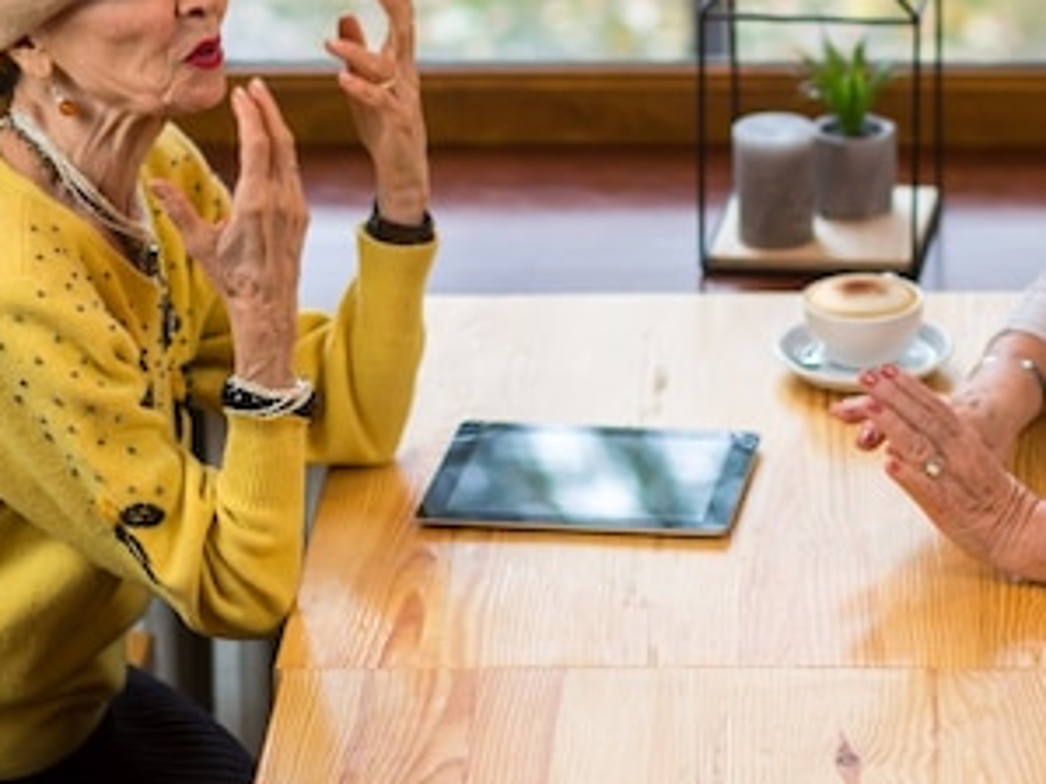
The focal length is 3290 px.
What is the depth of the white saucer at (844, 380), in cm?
280.7
